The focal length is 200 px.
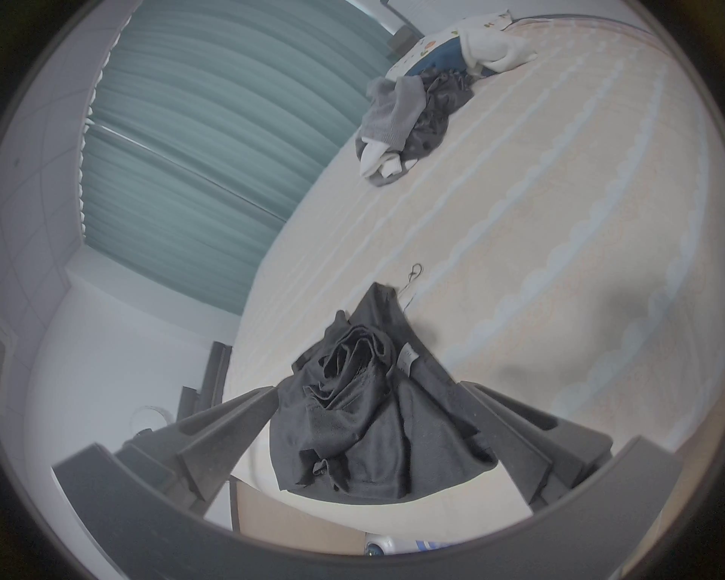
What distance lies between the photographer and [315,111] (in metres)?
1.064

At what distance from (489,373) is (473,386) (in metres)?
0.060

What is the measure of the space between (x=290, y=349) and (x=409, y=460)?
33.3 centimetres

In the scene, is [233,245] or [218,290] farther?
[218,290]

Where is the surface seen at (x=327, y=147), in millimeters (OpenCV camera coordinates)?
(-259, -1077, 1273)

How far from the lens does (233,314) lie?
7.880 ft

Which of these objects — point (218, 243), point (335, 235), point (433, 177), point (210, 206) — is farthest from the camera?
point (218, 243)

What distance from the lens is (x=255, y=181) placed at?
4.421ft

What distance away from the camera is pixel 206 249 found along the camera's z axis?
1.683 metres

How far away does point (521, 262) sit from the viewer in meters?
0.129

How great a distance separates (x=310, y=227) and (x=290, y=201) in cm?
109.2

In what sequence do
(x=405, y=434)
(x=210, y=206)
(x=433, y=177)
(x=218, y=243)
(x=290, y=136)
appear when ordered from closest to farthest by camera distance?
(x=405, y=434)
(x=433, y=177)
(x=290, y=136)
(x=210, y=206)
(x=218, y=243)

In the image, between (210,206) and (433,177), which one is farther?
(210,206)

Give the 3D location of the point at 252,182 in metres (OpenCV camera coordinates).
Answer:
(-0.898, -0.878, 1.347)

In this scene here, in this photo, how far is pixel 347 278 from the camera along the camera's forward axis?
322 millimetres

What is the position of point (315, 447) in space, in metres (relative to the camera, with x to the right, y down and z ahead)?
(-0.048, 0.160, 0.164)

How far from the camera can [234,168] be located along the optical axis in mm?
1229

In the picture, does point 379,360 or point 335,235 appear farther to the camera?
point 335,235

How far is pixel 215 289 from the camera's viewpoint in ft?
6.792

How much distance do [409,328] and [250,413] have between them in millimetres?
155

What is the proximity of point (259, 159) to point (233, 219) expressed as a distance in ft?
2.014

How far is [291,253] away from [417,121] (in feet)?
2.045

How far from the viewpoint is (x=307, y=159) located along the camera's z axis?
1307mm
